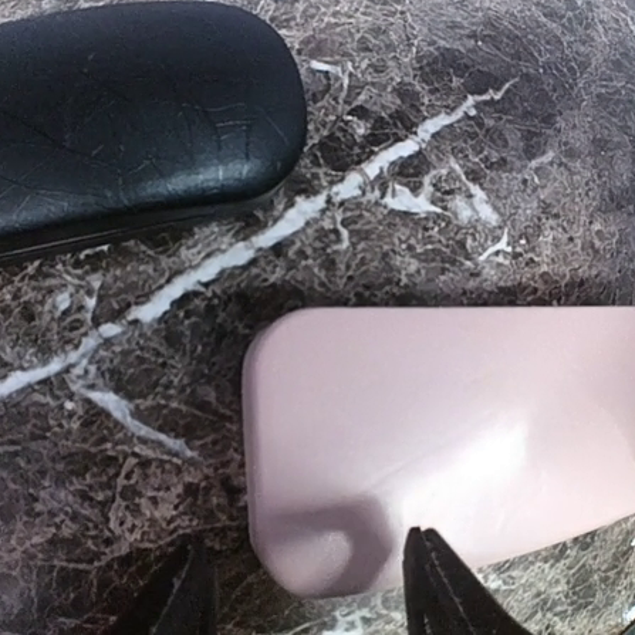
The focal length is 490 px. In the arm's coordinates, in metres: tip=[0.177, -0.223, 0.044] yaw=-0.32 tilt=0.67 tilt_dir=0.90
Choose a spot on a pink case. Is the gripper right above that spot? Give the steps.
Pink case: at (497, 428)
Spot straight below the gripper: (306, 548)
Error right in the picture ~ 0.049 m
Error up in the picture ~ 0.024 m
Picture right, in the arm's axes = (cos(yaw), sin(yaw)) = (cos(-0.32), sin(-0.32)) = (0.949, -0.315)
Picture up, in the arm's axes = (-sin(yaw), cos(yaw)) = (0.315, 0.949)
Move = error right * picture right + error up * picture up = 0.049 * (0.949, -0.315) + 0.024 * (0.315, 0.949) = (0.054, 0.007) m
New position = tip + move = (0.177, -0.223) + (0.054, 0.007) = (0.231, -0.216) m
Distance to move = sqrt(0.054**2 + 0.007**2) = 0.054 m
Lined up (within 0.02 m)? 0.054 >= 0.02, so no
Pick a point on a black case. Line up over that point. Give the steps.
Black case: at (26, 138)
Spot straight below the gripper: (306, 548)
Error right in the picture ~ -0.064 m
Error up in the picture ~ 0.088 m
Picture right, in the arm's axes = (cos(yaw), sin(yaw)) = (cos(-0.32), sin(-0.32)) = (0.949, -0.315)
Picture up, in the arm's axes = (-sin(yaw), cos(yaw)) = (0.315, 0.949)
Move = error right * picture right + error up * picture up = -0.064 * (0.949, -0.315) + 0.088 * (0.315, 0.949) = (-0.033, 0.104) m
New position = tip + move = (0.177, -0.223) + (-0.033, 0.104) = (0.144, -0.119) m
Distance to move = sqrt((-0.033)**2 + 0.104**2) = 0.109 m
Already lined up (within 0.02 m)? 0.109 >= 0.02, so no
